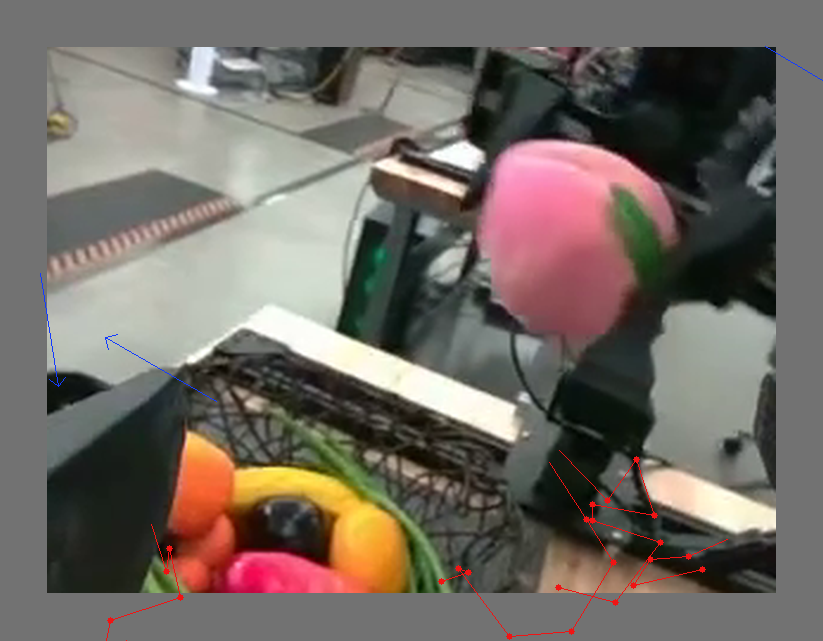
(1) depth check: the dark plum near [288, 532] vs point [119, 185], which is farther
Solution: point [119, 185]
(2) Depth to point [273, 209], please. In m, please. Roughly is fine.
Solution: 3.7 meters
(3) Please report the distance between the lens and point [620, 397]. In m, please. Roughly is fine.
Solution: 0.7 meters
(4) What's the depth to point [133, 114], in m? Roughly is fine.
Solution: 4.5 meters
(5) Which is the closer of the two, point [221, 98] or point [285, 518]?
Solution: point [285, 518]
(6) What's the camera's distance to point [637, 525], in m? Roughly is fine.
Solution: 0.7 meters
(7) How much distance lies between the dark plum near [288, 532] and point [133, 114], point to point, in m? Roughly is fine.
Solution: 4.5 meters
